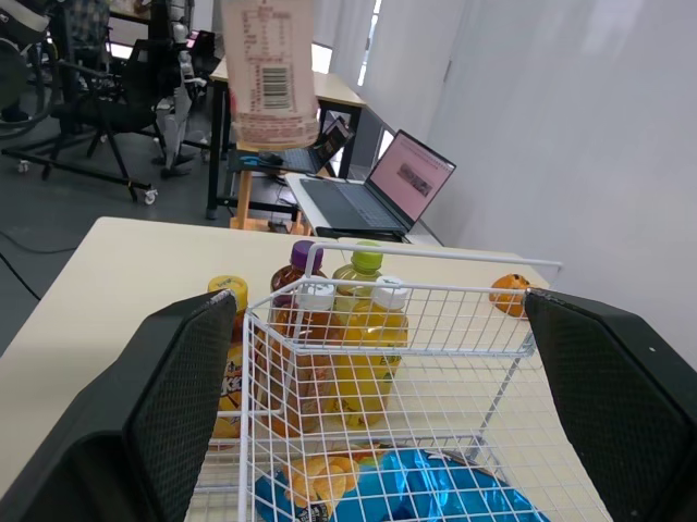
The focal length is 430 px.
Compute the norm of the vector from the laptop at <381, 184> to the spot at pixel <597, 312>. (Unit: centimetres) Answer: 127.8 centimetres
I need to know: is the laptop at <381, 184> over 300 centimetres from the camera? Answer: No
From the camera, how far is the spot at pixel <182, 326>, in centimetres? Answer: 7.4 centimetres
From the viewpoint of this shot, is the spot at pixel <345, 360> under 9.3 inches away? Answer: No
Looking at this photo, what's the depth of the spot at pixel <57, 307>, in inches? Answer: 19.8 inches
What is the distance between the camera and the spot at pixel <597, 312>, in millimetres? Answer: 77 millimetres
